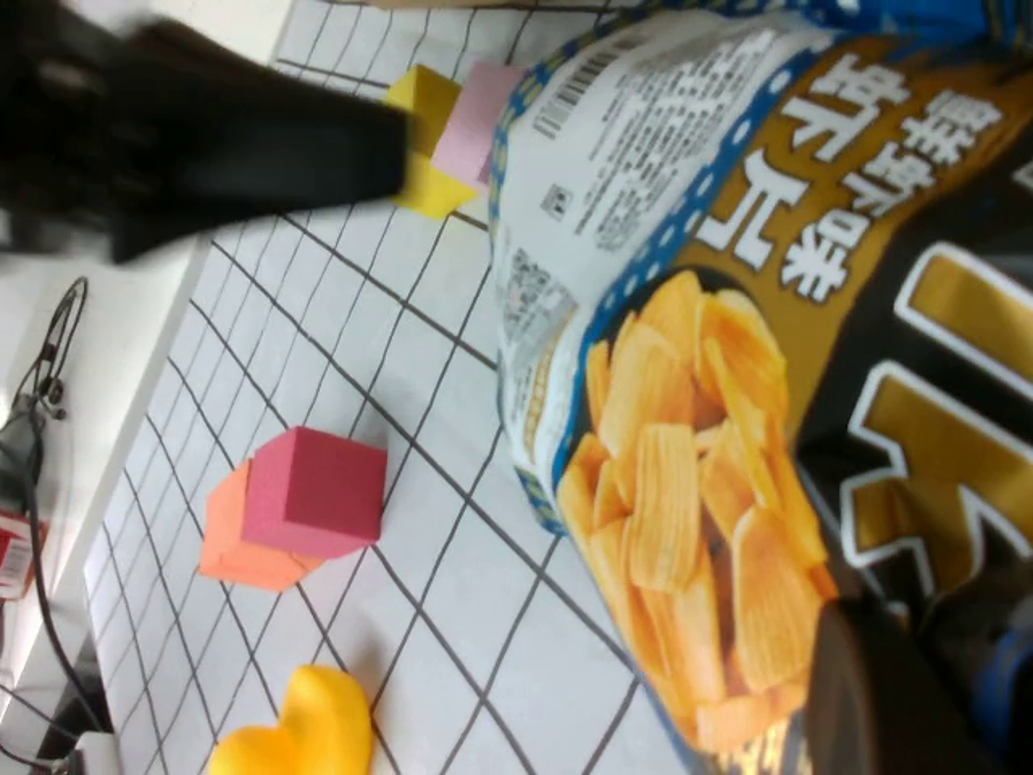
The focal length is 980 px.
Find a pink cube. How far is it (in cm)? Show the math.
Position in the image: (317, 483)
Endpoints: (307, 554), (325, 434)
Size in pixels = sqrt((325 - 307)^2 + (554 - 434)^2) = 121 px
True size ≈ 4.5 cm
Distance from the camera = focal length * true size / size in pixels = 980 * 4.5 / 121 = 36.4 cm
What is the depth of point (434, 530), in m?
0.312
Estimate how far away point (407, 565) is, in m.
0.320
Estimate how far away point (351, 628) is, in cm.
34.0
